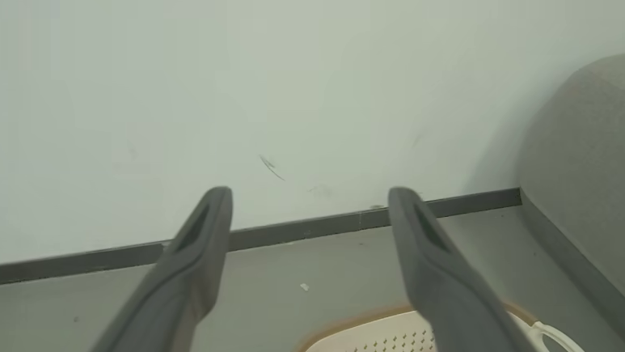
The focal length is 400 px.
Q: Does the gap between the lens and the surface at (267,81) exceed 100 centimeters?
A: no
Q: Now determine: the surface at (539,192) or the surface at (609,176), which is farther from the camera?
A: surface at (539,192)
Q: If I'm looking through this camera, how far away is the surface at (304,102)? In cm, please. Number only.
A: 56.8
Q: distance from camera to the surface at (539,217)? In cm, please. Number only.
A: 62.2
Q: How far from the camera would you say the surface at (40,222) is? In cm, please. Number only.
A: 62.2
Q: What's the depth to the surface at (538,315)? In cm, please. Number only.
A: 58.6
